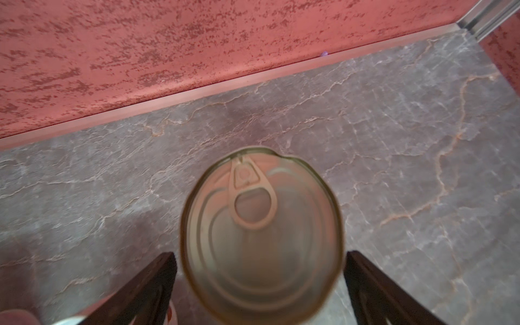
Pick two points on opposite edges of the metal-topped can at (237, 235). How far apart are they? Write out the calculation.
True span ≈ 7.4 cm
Edges: (180, 235), (343, 235)
Span in the image = 343 - 180 = 163 px
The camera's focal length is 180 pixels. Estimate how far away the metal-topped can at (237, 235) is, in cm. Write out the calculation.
Depth = focal length × true span / span in the image = 180 × 7.4 / 163 = 8.2 cm
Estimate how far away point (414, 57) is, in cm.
24.0
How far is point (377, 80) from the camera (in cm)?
23.1
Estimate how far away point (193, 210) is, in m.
0.085
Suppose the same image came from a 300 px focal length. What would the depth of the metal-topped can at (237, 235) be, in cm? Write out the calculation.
Depth = focal length × true span / span in the image = 300 × 7.4 / 163 = 13.6 cm
